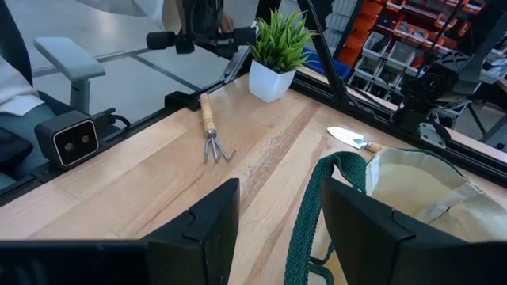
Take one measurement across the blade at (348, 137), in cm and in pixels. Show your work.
Physical size ≈ 7.2 cm
Endpoints: (327, 129), (365, 144)
Size in pixels = √((365 - 327)² + (144 - 129)²) = 41 px
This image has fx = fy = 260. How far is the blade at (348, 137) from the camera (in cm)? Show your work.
Distance = focal length · physical size / size in pixels = 260 · 7.2 / 41 = 45.7 cm
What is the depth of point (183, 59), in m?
2.445
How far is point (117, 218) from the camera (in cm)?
25.3
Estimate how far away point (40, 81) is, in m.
1.558
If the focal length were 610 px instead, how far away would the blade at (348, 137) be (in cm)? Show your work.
Distance = focal length · physical size / size in pixels = 610 · 7.2 / 41 = 107.1 cm
